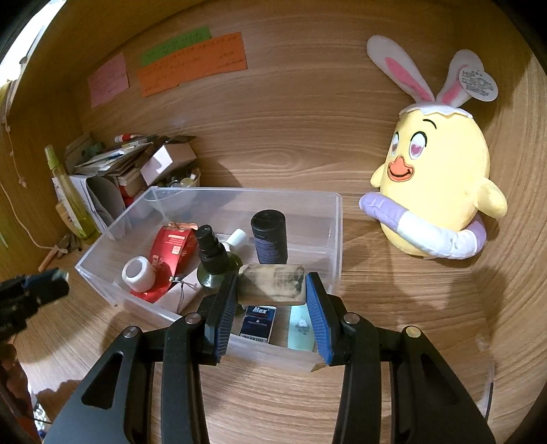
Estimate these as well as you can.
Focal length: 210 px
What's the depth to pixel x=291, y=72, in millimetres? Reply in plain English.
The camera sees pixel x=291, y=72 at a depth of 233 millimetres.
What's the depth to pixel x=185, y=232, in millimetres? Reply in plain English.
The camera sees pixel x=185, y=232 at a depth of 254 millimetres.
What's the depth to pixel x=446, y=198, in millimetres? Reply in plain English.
The camera sees pixel x=446, y=198 at a depth of 140 millimetres.
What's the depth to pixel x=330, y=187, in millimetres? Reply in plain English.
The camera sees pixel x=330, y=187 at a depth of 334 millimetres.
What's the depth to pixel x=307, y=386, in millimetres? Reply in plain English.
The camera sees pixel x=307, y=386 at a depth of 135 millimetres.
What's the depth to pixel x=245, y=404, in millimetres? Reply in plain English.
The camera sees pixel x=245, y=404 at a depth of 126 millimetres.
